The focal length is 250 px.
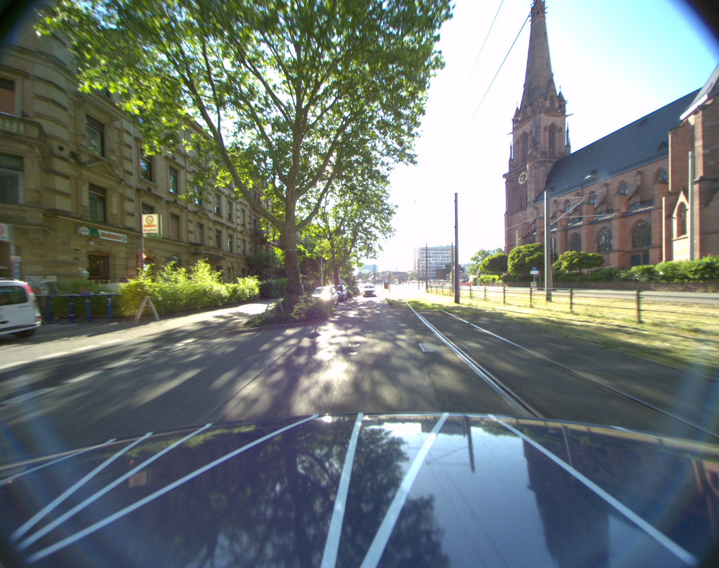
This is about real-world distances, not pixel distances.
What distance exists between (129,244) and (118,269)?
1.80 m

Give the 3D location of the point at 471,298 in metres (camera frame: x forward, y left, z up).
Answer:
(14.35, -6.30, -0.66)

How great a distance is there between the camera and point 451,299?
1388cm

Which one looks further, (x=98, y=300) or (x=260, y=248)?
(x=260, y=248)

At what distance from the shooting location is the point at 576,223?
165ft

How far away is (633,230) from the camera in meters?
41.5

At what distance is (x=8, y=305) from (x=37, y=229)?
681 cm

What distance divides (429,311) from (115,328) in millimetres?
11785

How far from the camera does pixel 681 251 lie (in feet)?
95.6

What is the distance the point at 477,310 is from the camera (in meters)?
9.47

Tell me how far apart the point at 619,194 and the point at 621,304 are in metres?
48.8

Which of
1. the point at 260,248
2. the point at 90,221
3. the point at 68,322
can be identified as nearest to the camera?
the point at 68,322

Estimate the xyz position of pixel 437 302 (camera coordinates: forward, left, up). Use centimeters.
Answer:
(1256, -379, -80)

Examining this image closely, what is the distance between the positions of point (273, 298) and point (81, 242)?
547 inches

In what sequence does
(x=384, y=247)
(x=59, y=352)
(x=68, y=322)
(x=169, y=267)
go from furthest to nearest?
(x=384, y=247), (x=169, y=267), (x=68, y=322), (x=59, y=352)

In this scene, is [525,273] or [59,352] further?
[525,273]

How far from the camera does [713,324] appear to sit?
19.9ft

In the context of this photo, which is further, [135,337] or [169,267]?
[169,267]

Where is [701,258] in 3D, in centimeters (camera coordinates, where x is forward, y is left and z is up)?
(2238, -3021, 250)

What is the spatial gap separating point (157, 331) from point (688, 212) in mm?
42998

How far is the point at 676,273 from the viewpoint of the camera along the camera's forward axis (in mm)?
24573

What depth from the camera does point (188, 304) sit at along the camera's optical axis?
13462mm

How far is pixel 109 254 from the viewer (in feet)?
49.6
